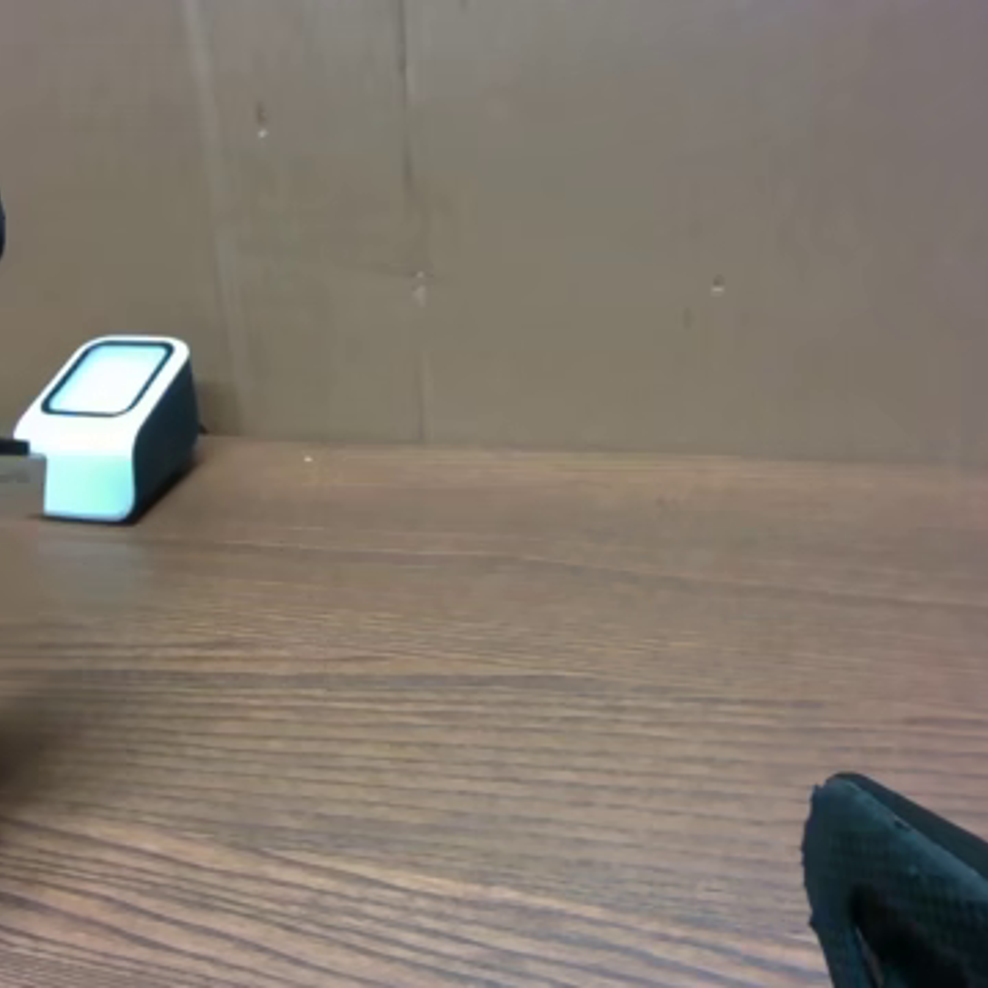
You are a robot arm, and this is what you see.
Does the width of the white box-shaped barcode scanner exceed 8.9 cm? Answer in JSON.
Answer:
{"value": true}
